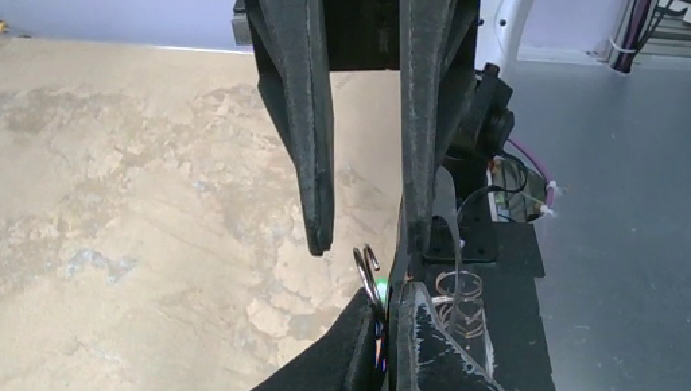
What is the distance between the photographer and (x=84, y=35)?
2.759 feet

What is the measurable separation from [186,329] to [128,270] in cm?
8.4

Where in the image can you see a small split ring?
(365, 268)

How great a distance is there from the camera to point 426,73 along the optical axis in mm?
126

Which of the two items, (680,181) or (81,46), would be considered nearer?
(680,181)

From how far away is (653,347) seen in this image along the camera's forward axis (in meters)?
0.454

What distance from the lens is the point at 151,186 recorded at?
0.595 meters

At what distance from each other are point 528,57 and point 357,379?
75.8cm

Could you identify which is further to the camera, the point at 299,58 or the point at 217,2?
the point at 217,2

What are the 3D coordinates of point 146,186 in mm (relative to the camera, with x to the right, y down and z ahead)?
(-191, -8, 595)

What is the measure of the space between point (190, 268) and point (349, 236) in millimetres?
142

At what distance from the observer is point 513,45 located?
1.526ft

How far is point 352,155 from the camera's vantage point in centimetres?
63.2

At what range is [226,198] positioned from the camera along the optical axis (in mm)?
584

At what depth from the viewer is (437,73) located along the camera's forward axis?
0.126 metres

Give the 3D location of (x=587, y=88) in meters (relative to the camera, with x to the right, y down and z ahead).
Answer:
(0.317, -0.141, 0.723)

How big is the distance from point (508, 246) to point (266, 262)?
0.223 metres

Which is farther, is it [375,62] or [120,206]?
[120,206]
